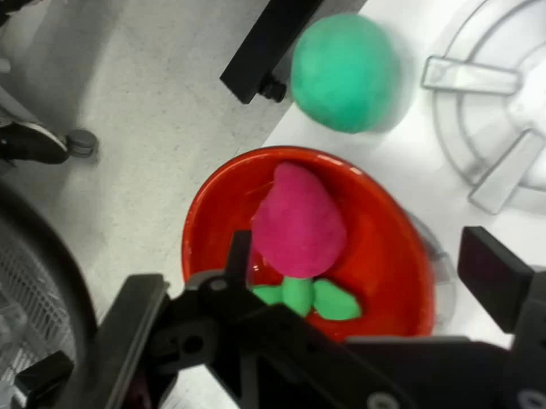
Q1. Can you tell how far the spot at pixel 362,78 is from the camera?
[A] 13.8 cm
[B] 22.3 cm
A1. [B]

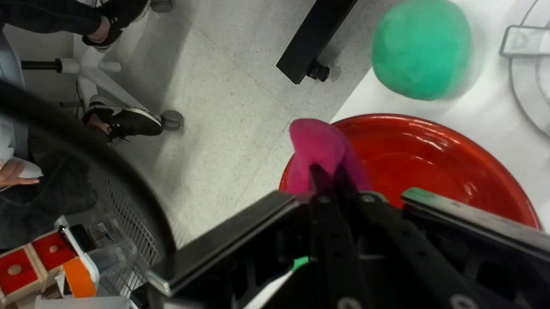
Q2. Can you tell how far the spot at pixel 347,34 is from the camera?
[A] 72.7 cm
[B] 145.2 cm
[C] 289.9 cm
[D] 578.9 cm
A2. [A]

